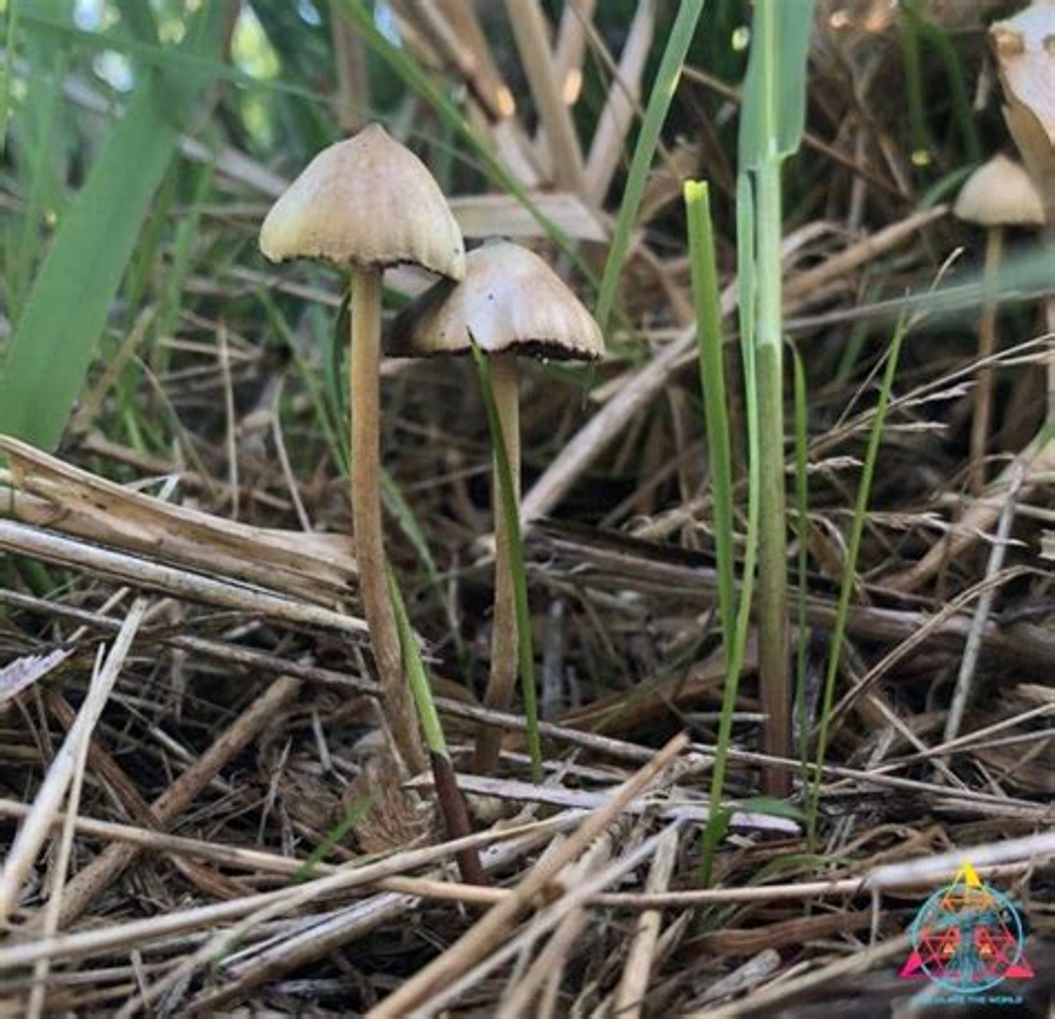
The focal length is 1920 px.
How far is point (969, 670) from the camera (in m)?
0.308
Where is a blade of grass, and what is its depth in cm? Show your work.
Position in the image: (753, 515)
Opposite edges: (706, 882), (746, 174)
Size in the image = √((746 - 706)² + (882 - 174)²) = 709 px
Actual size ≈ 9.6 cm
Depth = focal length × actual size / size in the image = 1920 × 9.6 / 709 = 26.0 cm
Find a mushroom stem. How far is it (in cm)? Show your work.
Position in the image: (372, 517)
Opposite edges: (359, 268), (412, 770)
Size in the image = √((412 - 359)² + (770 - 268)²) = 505 px
Actual size ≈ 7.7 cm
Depth = focal length × actual size / size in the image = 1920 × 7.7 / 505 = 29.3 cm
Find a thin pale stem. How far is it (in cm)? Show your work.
Position in the image: (771, 488)
Opposite edges: (771, 163), (775, 795)
Size in the image = √((775 - 771)² + (795 - 163)²) = 632 px
Actual size ≈ 9.4 cm
Depth = focal length × actual size / size in the image = 1920 × 9.4 / 632 = 28.6 cm
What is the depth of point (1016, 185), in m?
0.350
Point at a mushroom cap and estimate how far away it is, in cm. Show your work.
Position in the image: (499, 312)
Opposite edges: (395, 319), (588, 312)
Size in the image = √((588 - 395)² + (319 - 312)²) = 193 px
Actual size ≈ 2.9 cm
Depth = focal length × actual size / size in the image = 1920 × 2.9 / 193 = 28.8 cm
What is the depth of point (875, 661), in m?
0.328
